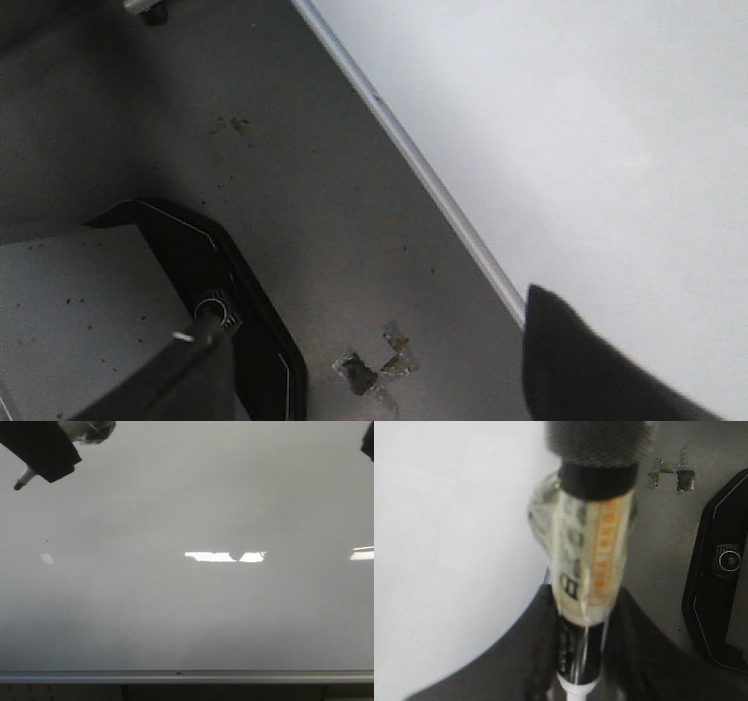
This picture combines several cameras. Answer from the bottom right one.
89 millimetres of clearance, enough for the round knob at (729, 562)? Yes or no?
yes
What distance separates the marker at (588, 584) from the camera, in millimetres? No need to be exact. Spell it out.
ninety-five millimetres
